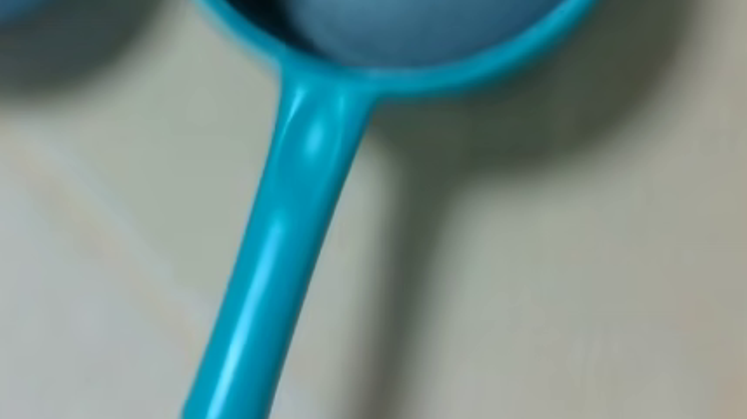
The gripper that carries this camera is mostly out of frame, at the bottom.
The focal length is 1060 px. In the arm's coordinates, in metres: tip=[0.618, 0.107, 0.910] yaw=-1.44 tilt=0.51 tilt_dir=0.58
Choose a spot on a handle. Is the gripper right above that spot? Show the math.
Handle: at (324, 115)
Where the gripper would land: (478, 299)
Offset right in the picture: about -0.025 m
Offset up in the picture: about 0.042 m
Picture right, in the arm's axes = (cos(yaw), sin(yaw)) = (cos(-1.44), sin(-1.44)) = (0.130, -0.991)
Picture up, in the arm's axes = (-sin(yaw), cos(yaw)) = (0.991, 0.130)
Move = offset right * picture right + offset up * picture up = -0.025 * (0.130, -0.991) + 0.042 * (0.991, 0.130) = (0.038, 0.030) m
Target = tip + move = (0.618, 0.107) + (0.038, 0.030) = (0.656, 0.137) m
Length of the move = sqrt(0.038^2 + 0.030^2) = 0.048 m
Lined up (within 0.02 m)? 0.048 >= 0.02, so no
